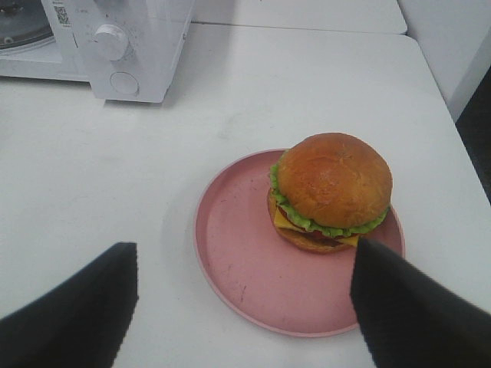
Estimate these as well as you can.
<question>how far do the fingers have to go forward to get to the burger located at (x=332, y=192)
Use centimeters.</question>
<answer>Around 19.7 centimeters forward.</answer>
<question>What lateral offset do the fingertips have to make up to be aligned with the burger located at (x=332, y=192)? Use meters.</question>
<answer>0.079 meters right.</answer>
